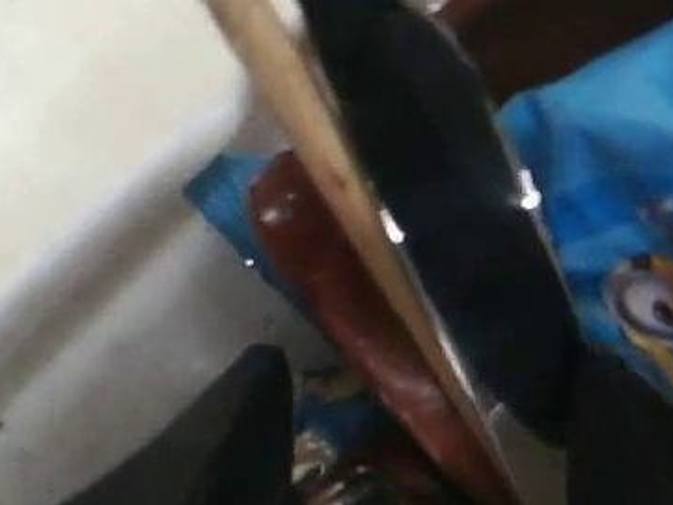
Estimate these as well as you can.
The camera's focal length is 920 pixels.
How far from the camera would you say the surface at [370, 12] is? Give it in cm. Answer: 9.0
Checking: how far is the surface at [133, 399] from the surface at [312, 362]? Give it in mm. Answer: 36
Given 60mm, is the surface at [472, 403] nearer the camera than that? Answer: no
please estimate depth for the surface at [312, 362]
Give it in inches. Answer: 7.6
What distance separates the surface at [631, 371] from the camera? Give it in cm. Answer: 10.9
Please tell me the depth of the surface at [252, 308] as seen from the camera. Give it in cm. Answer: 19.1
